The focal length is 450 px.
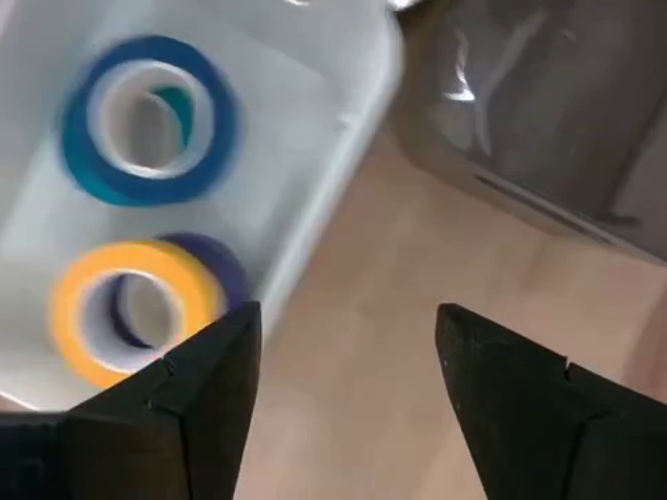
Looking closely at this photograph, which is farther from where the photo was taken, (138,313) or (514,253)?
(514,253)

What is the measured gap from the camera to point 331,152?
0.727 ft

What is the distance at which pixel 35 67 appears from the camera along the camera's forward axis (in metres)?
0.181

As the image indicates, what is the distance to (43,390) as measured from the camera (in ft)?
0.556

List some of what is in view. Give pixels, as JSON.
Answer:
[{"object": "white bin", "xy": [323, 165]}]

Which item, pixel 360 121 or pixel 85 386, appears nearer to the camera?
pixel 360 121

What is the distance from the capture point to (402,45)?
0.221 m

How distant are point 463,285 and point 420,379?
0.054m

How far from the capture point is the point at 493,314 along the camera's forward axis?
0.780 feet

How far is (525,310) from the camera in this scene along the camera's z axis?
0.239 meters

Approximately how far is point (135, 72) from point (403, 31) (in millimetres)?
129

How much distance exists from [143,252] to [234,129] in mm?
58

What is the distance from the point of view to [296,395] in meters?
0.233

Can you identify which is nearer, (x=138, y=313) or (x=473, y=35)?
(x=138, y=313)

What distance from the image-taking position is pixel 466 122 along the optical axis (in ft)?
0.742

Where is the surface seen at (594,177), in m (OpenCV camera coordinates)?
(0.132, -0.037, 0.234)

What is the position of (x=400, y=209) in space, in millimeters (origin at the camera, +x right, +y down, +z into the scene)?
(34, -21, 229)

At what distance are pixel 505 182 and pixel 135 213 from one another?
0.184 m
